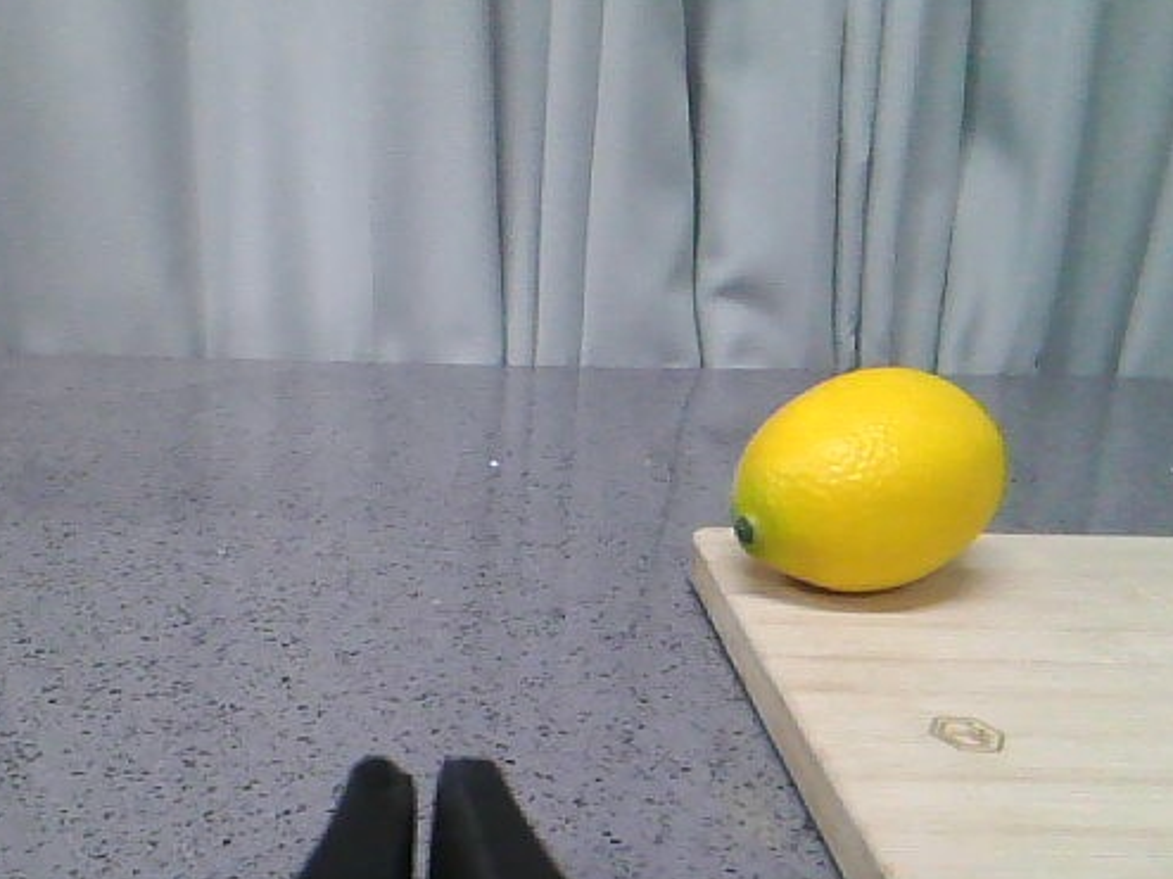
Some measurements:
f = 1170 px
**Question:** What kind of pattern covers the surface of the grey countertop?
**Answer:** Dark speckles

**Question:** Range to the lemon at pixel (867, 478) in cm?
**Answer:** 33.7

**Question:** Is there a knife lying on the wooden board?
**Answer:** No, there is no knife on the board.

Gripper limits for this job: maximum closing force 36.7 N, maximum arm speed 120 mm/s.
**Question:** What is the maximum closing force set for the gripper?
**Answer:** 36.7 N

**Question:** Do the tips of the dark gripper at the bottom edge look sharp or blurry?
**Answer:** They look blurry and out of focus.

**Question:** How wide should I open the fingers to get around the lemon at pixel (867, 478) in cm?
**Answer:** 8.1

